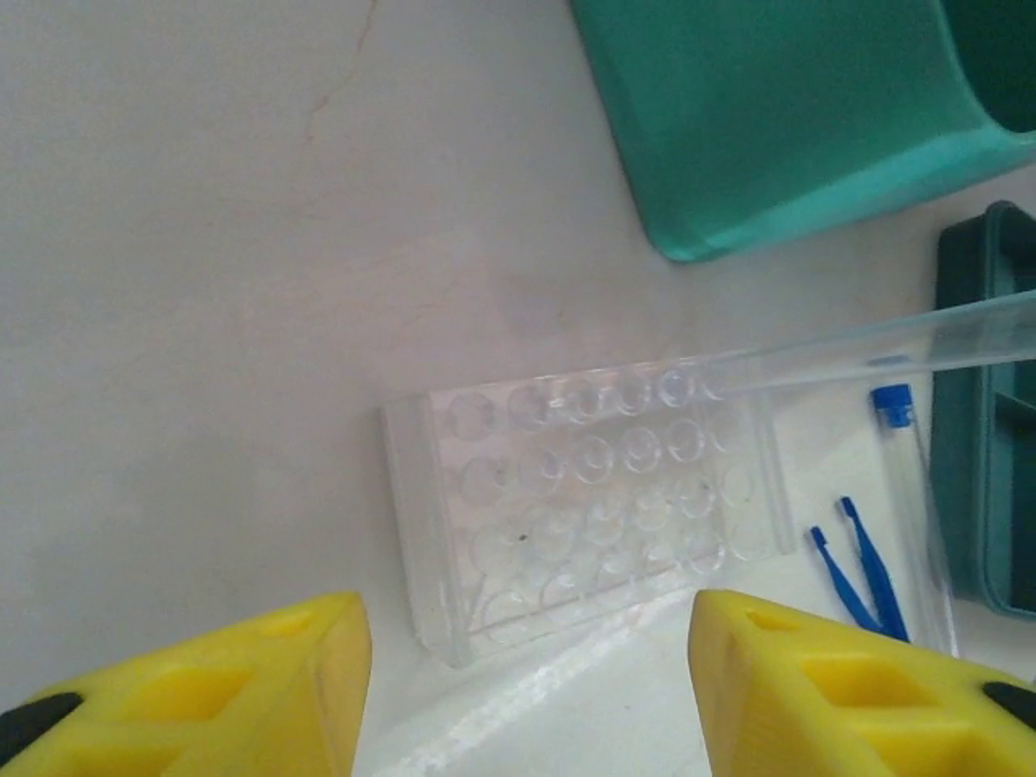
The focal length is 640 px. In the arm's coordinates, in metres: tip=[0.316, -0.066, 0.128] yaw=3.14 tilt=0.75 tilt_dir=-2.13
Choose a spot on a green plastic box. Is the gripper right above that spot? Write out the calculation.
Green plastic box: at (771, 120)
Where the gripper would land: (364, 560)
Offset right in the picture ≈ 0.102 m
Offset up in the picture ≈ 0.130 m
Picture right, in the arm's axes = (cos(yaw), sin(yaw)) = (cos(3.14), sin(3.14)) = (-1.000, 0.002)
Picture up, in the arm's axes = (-sin(yaw), cos(yaw)) = (-0.002, -1.000)
Move = offset right × picture right + offset up × picture up = 0.102 × (-1.000, 0.002) + 0.130 × (-0.002, -1.000) = (-0.102, -0.130) m
Goal = tip + move = (0.316, -0.066) + (-0.102, -0.130) = (0.214, -0.196) m
Length of the move = √((-0.102)² + (-0.130)²) = 0.165 m
Lined up (within 0.02 m)? 0.165 ≥ 0.02, so no
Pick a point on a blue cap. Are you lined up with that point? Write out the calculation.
Blue cap: at (894, 400)
Where the gripper would land: (364, 560)
Offset right in the picture ≈ 0.245 m
Offset up in the picture ≈ 0.060 m
Picture right, in the arm's axes = (cos(yaw), sin(yaw)) = (cos(3.14), sin(3.14)) = (-1.000, 0.002)
Picture up, in the arm's axes = (-sin(yaw), cos(yaw)) = (-0.002, -1.000)
Move = offset right × picture right + offset up × picture up = 0.245 × (-1.000, 0.002) + 0.060 × (-0.002, -1.000) = (-0.245, -0.060) m
Goal = tip + move = (0.316, -0.066) + (-0.245, -0.060) = (0.071, -0.126) m
Length of the move = √((-0.245)² + (-0.060)²) = 0.252 m
Lined up (within 0.02 m)? 0.252 ≥ 0.02, so no
